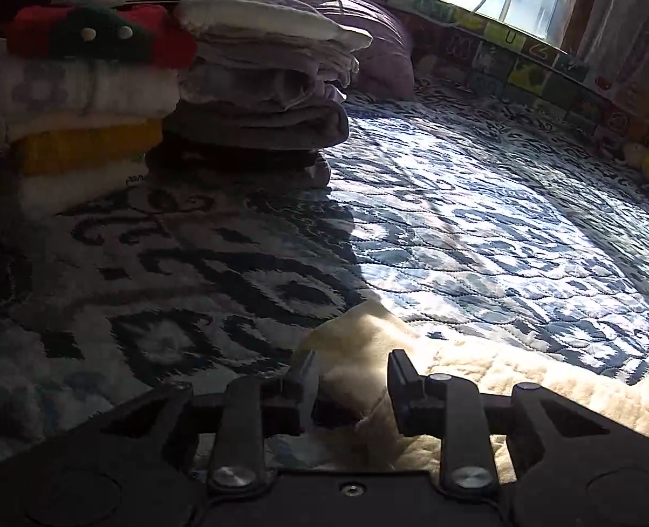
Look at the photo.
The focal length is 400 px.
When you look at this picture and think about how far things are from the camera, which would you say is nearer, the spot at (468, 420) or the spot at (110, 123)? The closer one is the spot at (468, 420).
depth of the spot at (196, 192)
Use millimeters. Roughly is fine. About 454 millimetres from the camera.
At what distance from the camera does the spot at (308, 135) appear in millimeters? Roughly is fine. It's about 472 millimetres away.
Between the spot at (75, 224) and the spot at (364, 83), which is further from where the shot was taken? The spot at (364, 83) lies farther out.
Camera-to-spot at (531, 255) range in millimeters? Roughly is fine. The depth is 525 millimetres.
